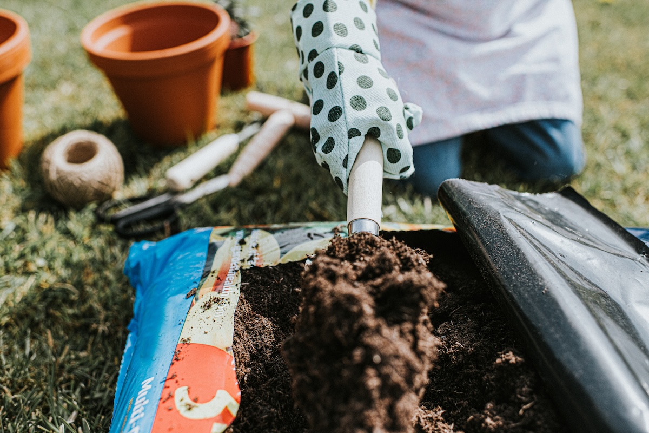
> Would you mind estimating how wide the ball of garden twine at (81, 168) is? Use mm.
105
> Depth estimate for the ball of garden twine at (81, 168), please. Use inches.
30.6
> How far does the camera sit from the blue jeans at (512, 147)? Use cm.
86.9
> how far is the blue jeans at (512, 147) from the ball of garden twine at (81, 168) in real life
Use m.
0.613
